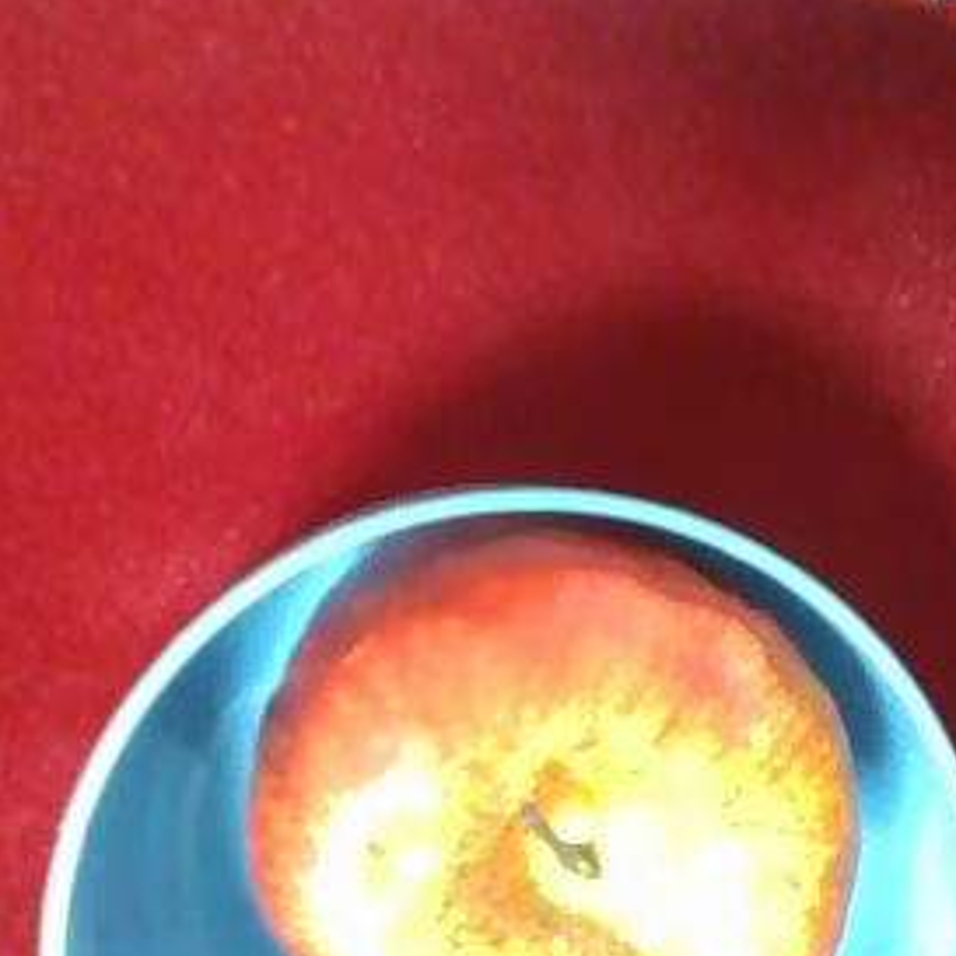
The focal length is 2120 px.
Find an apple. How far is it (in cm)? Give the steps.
Position in the image: (555, 786)
Endpoints: (256, 749), (845, 906)
Size in pixels = sqrt((845 - 256)^2 + (906 - 749)^2) = 610 px
Real size: about 7.0 cm
Depth = focal length * real size / size in pixels = 2120 * 7.0 / 610 = 24.3 cm
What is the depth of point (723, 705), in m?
0.234
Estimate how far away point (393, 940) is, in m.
0.236
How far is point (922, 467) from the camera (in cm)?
30.2
